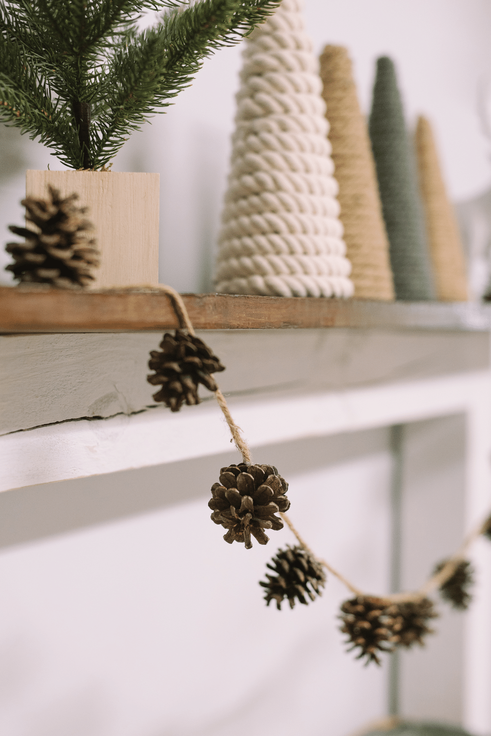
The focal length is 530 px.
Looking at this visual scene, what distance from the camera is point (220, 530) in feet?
2.13

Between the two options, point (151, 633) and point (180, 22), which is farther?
point (151, 633)

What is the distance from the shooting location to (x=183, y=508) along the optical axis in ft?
2.04

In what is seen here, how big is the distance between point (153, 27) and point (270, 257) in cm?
18

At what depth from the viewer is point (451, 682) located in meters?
0.86

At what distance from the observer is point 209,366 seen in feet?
1.05

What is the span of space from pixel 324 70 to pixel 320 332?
0.28 meters

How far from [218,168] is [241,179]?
0.50ft

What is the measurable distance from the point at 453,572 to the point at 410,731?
297 mm

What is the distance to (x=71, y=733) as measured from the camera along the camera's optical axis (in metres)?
0.54

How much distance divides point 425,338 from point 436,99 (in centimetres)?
45

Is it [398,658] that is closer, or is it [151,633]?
[151,633]

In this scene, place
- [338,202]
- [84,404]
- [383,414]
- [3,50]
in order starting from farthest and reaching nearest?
[383,414]
[338,202]
[84,404]
[3,50]

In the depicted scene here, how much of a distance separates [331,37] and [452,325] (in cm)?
44

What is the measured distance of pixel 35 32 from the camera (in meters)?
0.35

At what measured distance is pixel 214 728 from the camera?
67cm

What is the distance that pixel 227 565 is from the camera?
26.4 inches

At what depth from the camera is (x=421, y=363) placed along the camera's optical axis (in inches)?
30.3

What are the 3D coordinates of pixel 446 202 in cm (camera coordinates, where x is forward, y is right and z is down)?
(76, 29, -24)

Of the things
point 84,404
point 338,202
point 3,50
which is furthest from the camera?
point 338,202

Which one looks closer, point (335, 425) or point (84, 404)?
point (84, 404)

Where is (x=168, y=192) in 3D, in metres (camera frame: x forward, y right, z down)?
(0.56, -0.08, -0.19)

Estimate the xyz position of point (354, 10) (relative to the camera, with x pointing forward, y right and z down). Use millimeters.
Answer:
(776, 161, -526)
